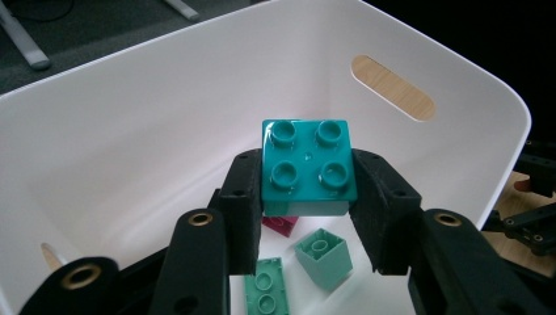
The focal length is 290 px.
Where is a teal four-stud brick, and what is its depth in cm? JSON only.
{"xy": [307, 167], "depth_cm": 9.9}
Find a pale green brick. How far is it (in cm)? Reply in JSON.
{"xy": [323, 256], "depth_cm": 21.7}
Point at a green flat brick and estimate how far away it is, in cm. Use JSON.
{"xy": [265, 288], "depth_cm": 21.6}
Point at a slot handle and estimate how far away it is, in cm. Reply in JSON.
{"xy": [392, 87], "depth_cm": 40.9}
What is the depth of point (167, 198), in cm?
25.3
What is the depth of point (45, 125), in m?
0.142
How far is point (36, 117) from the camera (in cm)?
13.6
